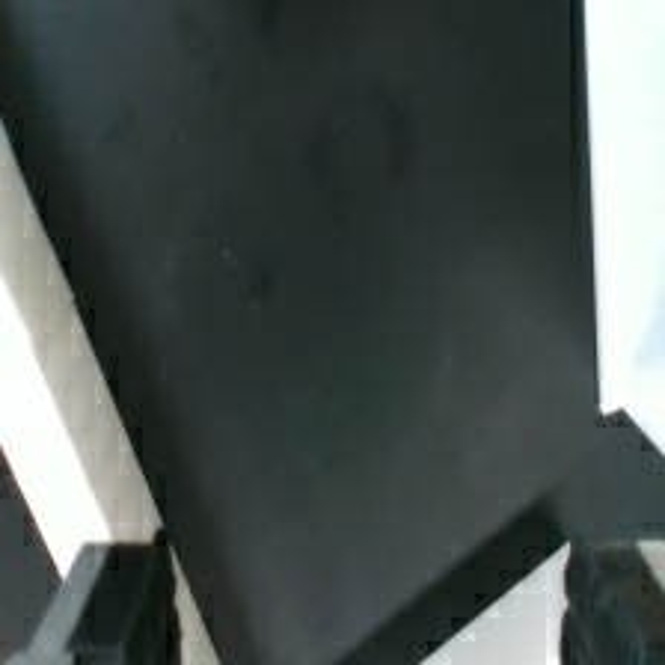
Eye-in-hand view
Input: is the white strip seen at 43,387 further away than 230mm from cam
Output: no
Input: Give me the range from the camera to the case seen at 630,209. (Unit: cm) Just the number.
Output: 19
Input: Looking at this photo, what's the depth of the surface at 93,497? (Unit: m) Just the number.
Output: 0.16
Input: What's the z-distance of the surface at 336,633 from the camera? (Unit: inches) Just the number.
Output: 8
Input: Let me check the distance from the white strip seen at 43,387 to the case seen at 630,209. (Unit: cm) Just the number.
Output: 22
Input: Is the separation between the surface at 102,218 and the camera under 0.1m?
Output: no
